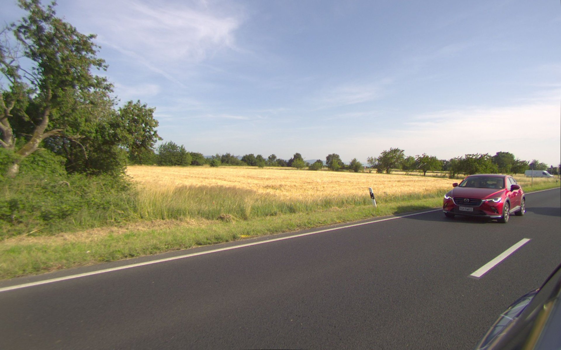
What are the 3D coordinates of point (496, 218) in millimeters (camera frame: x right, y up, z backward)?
(7183, -1469, -9477)

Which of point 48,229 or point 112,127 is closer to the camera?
point 48,229

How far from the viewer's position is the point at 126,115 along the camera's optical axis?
58.8ft

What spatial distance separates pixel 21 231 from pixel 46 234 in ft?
1.66

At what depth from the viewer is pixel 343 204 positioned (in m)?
14.5

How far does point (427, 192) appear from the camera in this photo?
20.9m

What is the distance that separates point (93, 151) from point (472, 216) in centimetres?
2181

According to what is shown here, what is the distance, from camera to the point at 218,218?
1016cm

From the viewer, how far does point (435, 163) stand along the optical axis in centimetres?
6418

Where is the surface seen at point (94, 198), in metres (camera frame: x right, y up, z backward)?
(-5.58, -0.78, -8.90)

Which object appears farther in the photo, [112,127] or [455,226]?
[112,127]

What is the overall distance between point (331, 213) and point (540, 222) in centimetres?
643

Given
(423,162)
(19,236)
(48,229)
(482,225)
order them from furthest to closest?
(423,162)
(482,225)
(48,229)
(19,236)

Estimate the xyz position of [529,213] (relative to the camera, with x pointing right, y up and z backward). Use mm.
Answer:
(9664, -1546, -11083)

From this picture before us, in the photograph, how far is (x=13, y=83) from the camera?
42.4ft

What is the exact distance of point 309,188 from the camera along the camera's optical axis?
23044 millimetres

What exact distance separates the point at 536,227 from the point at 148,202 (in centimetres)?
1151

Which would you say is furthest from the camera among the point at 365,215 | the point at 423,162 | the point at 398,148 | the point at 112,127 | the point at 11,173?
the point at 398,148

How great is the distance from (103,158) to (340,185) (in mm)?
18453

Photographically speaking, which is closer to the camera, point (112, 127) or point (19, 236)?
point (19, 236)

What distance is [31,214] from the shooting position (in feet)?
25.0

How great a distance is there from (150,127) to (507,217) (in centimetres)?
1726

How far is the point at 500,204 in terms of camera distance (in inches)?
349
